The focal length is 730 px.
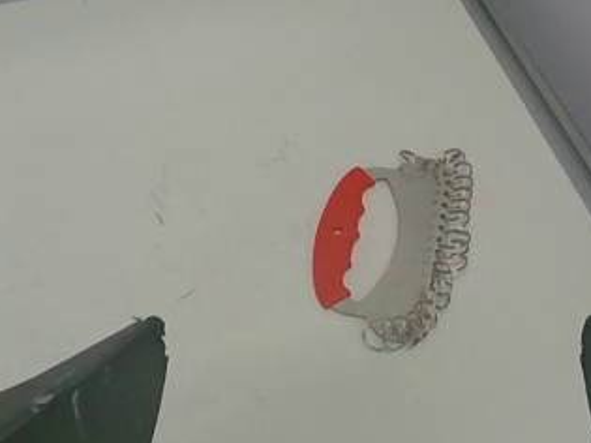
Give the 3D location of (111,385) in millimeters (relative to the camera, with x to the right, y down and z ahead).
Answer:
(-30, 27, 122)

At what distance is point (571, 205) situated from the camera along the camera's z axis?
500 millimetres

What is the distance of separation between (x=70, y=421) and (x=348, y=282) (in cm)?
38.2

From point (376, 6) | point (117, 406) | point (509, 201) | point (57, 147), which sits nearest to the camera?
point (117, 406)

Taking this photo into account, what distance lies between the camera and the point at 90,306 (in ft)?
1.614

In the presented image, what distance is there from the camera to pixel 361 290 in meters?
0.477

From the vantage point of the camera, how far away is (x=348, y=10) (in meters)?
0.647

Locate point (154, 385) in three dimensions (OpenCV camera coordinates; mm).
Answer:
(-27, 32, 145)

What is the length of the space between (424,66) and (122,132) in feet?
0.805

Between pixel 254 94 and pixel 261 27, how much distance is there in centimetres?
8.2

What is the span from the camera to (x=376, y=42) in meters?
0.620

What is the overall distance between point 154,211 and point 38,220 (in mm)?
82

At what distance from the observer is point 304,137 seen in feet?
1.846

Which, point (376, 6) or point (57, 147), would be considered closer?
point (57, 147)

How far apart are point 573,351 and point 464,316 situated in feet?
0.233

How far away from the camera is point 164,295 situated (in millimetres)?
491

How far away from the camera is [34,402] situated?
0.101 meters

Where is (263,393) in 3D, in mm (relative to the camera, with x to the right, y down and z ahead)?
(-19, 104, 443)

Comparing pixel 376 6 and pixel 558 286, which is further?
pixel 376 6

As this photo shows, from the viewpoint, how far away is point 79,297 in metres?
0.498

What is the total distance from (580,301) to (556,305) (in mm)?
17

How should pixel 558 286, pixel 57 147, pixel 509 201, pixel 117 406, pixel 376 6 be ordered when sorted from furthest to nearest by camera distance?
pixel 376 6, pixel 57 147, pixel 509 201, pixel 558 286, pixel 117 406

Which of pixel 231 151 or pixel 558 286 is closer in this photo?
pixel 558 286
